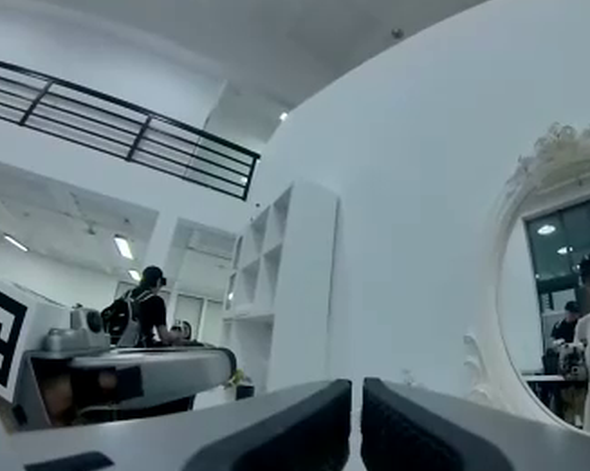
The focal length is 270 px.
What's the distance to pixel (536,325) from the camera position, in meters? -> 0.419 metres
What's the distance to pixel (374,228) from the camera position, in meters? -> 1.019 metres
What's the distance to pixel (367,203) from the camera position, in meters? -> 1.113 metres
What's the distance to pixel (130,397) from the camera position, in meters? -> 0.144 metres
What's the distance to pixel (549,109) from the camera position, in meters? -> 0.462 metres
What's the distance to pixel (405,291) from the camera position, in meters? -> 0.776 metres
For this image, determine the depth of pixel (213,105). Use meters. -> 4.295 metres
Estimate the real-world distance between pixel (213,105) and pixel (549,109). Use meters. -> 4.647 metres
